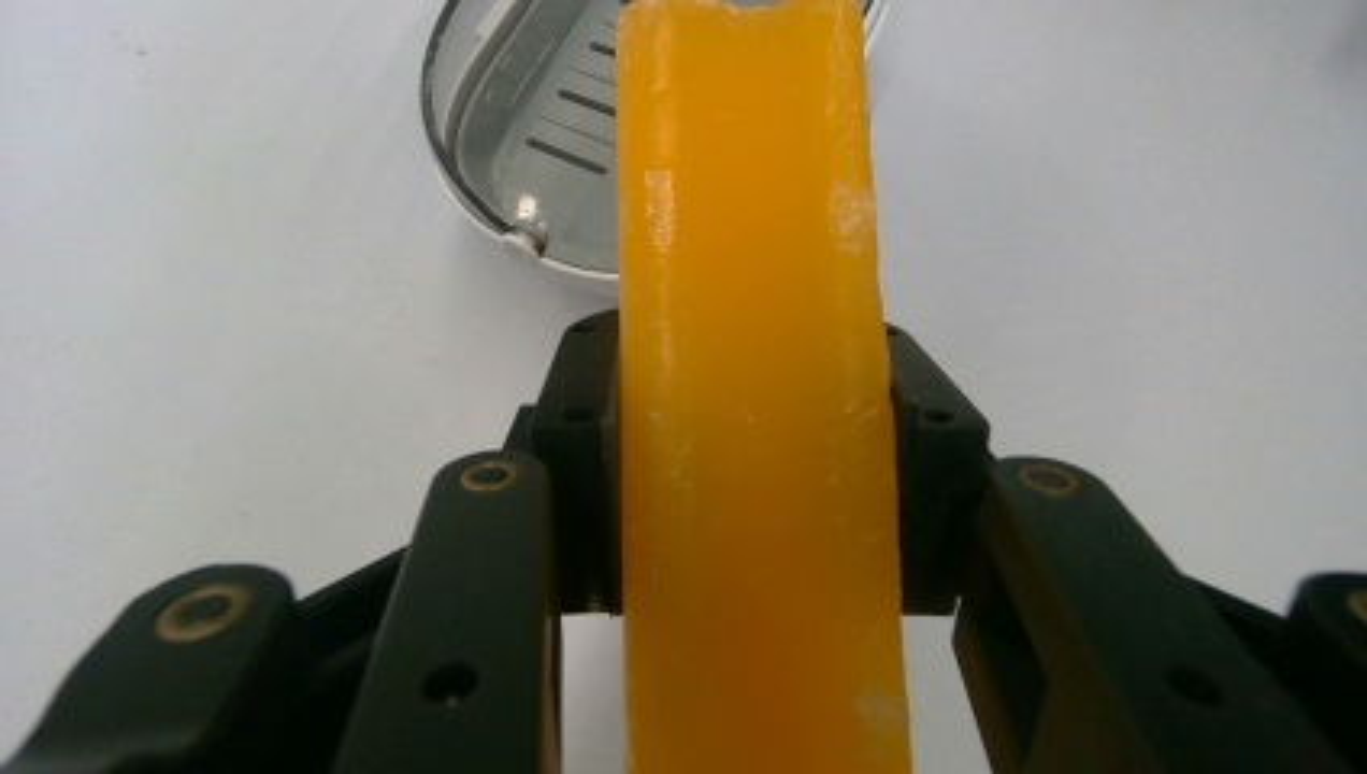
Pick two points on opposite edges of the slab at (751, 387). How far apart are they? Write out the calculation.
Actual span ≈ 3.3 cm
Endpoints: (620, 392), (890, 383)
Span in the image = sqrt((890 - 620)^2 + (392 - 383)^2) = 270 px
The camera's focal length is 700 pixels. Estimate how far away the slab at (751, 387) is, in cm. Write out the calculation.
Distance from the camera = focal length * actual span / span in the image = 700 * 3.3 / 270 = 8.6 cm
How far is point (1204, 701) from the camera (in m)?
0.052
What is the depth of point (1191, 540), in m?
0.210
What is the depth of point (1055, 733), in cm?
6.0
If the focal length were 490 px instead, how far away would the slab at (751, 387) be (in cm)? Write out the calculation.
Distance from the camera = focal length * actual span / span in the image = 490 * 3.3 / 270 = 6.0 cm
